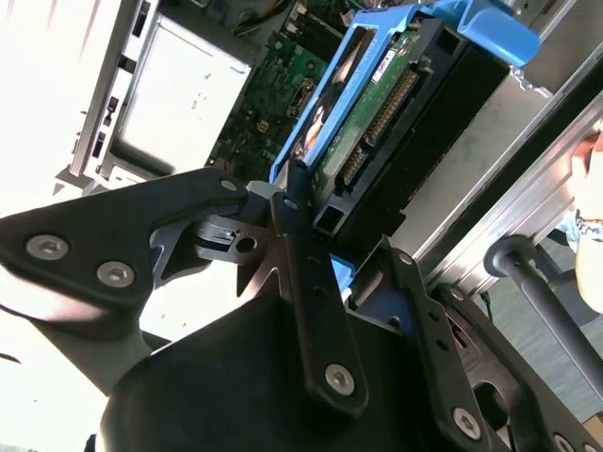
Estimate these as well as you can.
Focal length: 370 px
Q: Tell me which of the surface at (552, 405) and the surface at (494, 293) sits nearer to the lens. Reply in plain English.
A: Weighing the surface at (552, 405) against the surface at (494, 293) for camera distance, the nearer is the surface at (552, 405).
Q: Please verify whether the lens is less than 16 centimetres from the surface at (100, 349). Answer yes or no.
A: yes
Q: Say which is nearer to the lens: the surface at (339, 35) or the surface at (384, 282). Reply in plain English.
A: Of the surface at (339, 35) and the surface at (384, 282), the shallower in depth is the surface at (384, 282).
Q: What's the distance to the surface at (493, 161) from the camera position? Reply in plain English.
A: Relative to the camera, the surface at (493, 161) sits at a depth of 35.1 centimetres.
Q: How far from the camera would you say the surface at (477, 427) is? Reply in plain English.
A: The camera is separated from the surface at (477, 427) by 7.1 centimetres.
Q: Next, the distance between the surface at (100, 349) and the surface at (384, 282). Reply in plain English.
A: The 3D distance between the surface at (100, 349) and the surface at (384, 282) comes to 8.0 centimetres.
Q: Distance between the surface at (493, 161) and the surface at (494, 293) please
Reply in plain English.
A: The surface at (493, 161) and the surface at (494, 293) are 165.5 centimetres apart.
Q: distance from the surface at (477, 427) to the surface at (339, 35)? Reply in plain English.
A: The segment joining the surface at (477, 427) and the surface at (339, 35) has a length of 40.6 centimetres.
